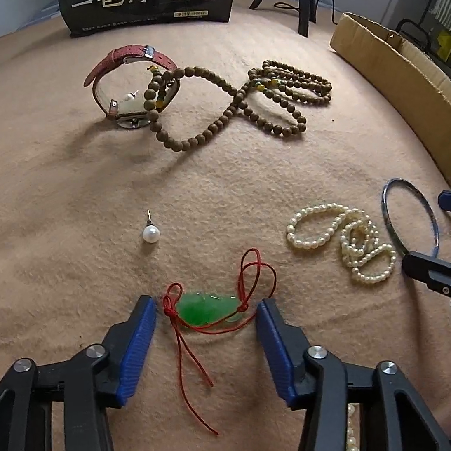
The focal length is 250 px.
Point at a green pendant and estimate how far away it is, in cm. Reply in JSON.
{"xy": [197, 308], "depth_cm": 11.8}
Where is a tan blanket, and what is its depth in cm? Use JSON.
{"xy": [16, 251], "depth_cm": 12.2}
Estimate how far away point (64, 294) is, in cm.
11.6
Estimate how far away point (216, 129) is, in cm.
15.6
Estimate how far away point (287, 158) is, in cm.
15.4
